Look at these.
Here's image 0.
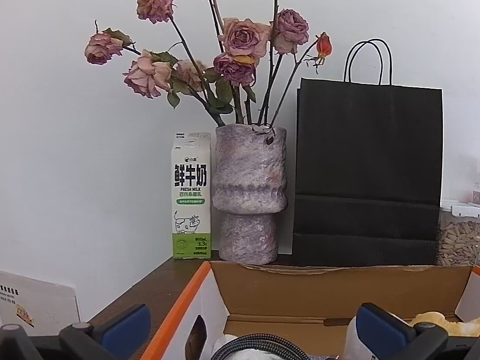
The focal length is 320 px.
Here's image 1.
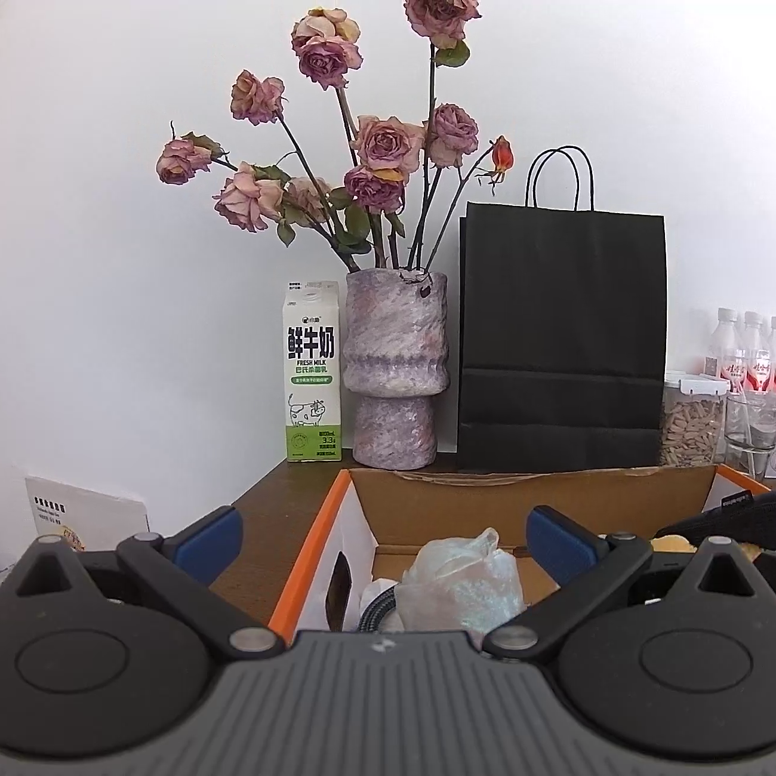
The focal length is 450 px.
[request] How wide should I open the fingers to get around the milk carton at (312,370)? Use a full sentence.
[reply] The true width of the milk carton at (312,370) is 2.8 inches.
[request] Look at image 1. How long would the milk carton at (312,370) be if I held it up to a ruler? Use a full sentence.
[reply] The actual length of the milk carton at (312,370) is close to 9.2 inches.
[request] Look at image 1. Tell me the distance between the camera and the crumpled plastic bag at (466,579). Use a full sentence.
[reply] The range from the camera to the crumpled plastic bag at (466,579) is 7.1 inches.
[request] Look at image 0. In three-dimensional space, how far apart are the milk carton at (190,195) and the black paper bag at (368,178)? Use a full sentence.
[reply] The milk carton at (190,195) and the black paper bag at (368,178) are 12.2 inches apart.
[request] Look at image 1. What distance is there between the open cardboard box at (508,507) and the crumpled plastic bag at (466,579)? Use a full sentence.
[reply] distance from the open cardboard box at (508,507) to the crumpled plastic bag at (466,579) is roughly 6.3 inches
